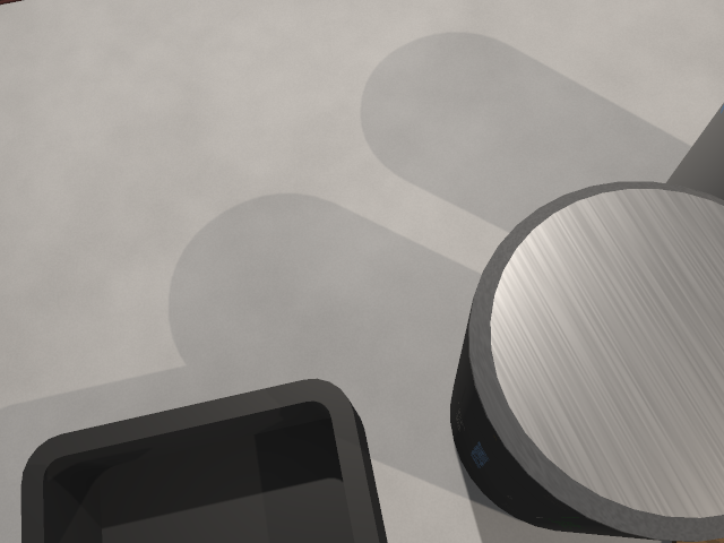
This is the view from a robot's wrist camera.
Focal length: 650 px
Question: What distance separates the can seen at x=601, y=365 from the camera? Use millimetres.
Answer: 126 millimeters.

Question: Estimate the distance between the camera and the point at x=402, y=473. Use millimetres.
Answer: 227 millimeters.

Question: I want to know how far the point at x=127, y=43 is from the camera. Use millimetres.
Answer: 308 millimeters.

Question: Between the point at x=40, y=460 and the can seen at x=601, y=365, how far is it? Use millimetres.
Answer: 168 millimeters.

Question: What's the camera depth reading for the point at x=161, y=508? Use millimetres.
Answer: 227 millimeters.

Question: What's the as-the-crow-flies distance from the point at x=127, y=43 to the point at x=161, y=508? Use millimetres.
Answer: 212 millimeters.

